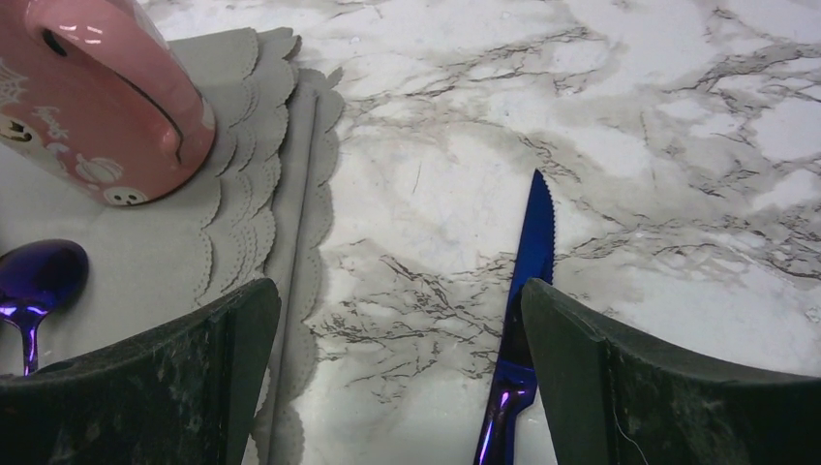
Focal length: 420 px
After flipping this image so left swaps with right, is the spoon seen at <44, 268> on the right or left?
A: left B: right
B: right
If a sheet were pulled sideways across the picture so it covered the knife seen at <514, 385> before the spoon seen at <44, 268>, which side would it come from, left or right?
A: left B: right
B: right
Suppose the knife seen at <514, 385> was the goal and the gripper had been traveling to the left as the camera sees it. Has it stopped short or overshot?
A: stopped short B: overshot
B: overshot
